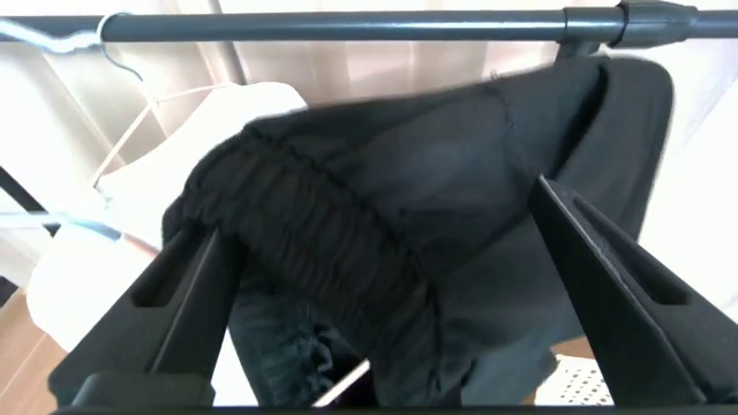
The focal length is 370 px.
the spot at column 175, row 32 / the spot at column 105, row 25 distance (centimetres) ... 7.9
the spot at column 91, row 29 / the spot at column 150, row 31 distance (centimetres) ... 7.0
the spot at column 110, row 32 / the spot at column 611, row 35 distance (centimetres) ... 45.7
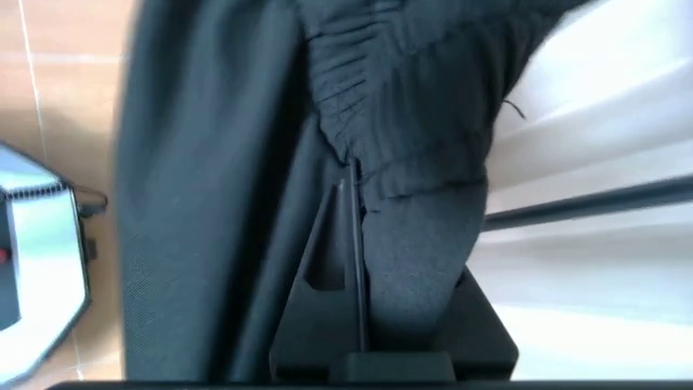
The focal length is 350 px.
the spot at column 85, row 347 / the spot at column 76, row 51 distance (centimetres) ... 82.8
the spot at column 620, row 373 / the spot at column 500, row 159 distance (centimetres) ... 41.1
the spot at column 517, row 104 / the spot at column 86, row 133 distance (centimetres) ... 109.9
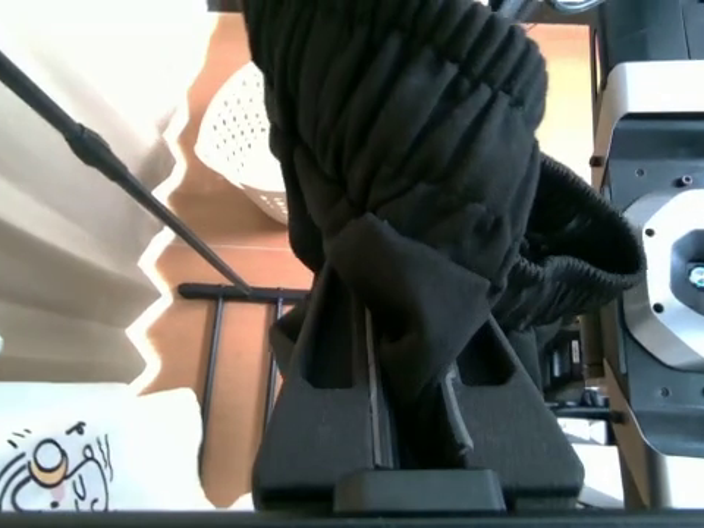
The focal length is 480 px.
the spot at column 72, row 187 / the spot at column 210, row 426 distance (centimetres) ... 65.3
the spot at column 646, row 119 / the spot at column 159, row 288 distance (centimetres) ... 116.5
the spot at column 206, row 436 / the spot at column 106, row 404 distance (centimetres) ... 58.6
